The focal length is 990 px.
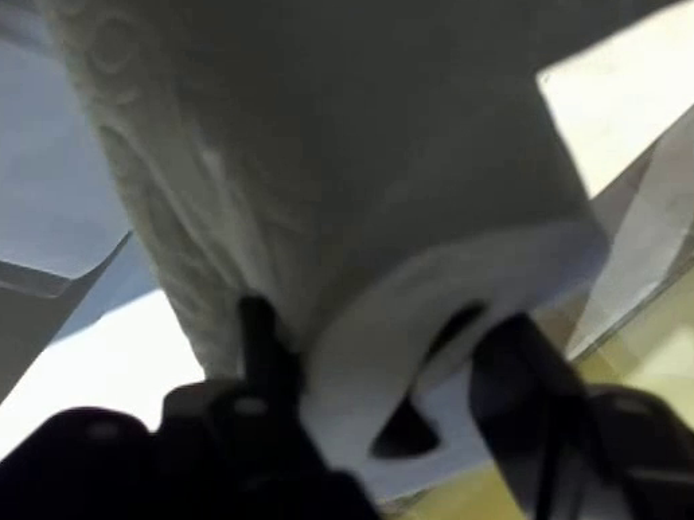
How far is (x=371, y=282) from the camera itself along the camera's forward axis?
0.457 feet

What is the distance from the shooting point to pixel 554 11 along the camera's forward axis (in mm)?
149

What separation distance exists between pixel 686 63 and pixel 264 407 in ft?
8.548

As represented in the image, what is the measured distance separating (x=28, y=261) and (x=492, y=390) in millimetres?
214

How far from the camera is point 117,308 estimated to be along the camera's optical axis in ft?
1.667

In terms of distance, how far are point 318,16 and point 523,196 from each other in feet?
0.132

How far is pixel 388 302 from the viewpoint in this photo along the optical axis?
0.470ft

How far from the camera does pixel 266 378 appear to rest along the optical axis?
13.6cm

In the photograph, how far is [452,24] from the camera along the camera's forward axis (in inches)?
5.86

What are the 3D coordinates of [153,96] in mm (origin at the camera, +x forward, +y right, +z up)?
(158, -32, 27)

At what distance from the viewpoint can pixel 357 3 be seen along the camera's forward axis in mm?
149

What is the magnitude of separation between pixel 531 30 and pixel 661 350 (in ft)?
12.264

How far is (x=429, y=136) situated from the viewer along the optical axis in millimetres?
143

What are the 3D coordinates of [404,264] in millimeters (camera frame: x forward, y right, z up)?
(139, 8, -1)

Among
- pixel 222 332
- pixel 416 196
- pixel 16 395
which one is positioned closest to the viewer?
pixel 416 196

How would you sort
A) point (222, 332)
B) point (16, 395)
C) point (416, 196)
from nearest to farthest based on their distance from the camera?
point (416, 196) → point (222, 332) → point (16, 395)

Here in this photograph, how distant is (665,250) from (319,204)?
3519 mm

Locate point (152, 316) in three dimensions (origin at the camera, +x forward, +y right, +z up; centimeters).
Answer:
(53.3, -10.7, -3.1)

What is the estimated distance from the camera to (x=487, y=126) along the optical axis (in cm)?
14.6

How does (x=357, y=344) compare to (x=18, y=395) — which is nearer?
(x=357, y=344)

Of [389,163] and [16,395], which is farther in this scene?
[16,395]

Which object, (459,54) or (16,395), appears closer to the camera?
(459,54)

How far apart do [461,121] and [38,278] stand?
238 mm
